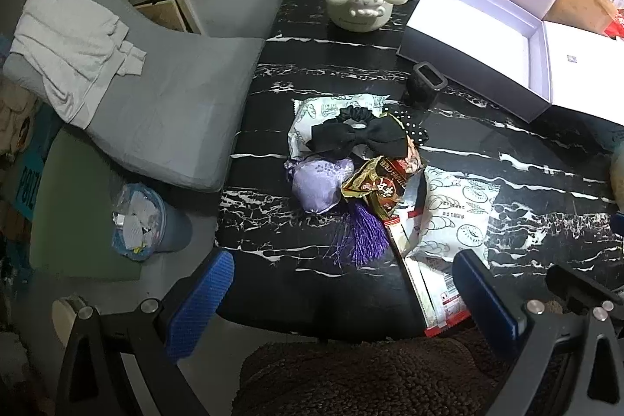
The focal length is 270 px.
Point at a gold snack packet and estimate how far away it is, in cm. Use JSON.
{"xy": [381, 179], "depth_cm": 28.5}
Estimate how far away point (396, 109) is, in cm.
36.4
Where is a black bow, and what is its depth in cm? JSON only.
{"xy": [359, 141], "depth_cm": 27.4}
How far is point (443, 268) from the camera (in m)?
0.29
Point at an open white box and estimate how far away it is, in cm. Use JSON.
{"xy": [476, 32], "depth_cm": 42.9}
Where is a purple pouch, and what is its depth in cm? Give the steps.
Location: (318, 184)
Opposite edges: (319, 213), (321, 158)
Span in the image = √((321 − 319)² + (213 − 158)²) = 55 px
Real span ≈ 5.9 cm
Depth = focal length × real span ÷ span in the image = 270 × 5.9 ÷ 55 = 29.0 cm
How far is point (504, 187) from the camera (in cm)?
34.0
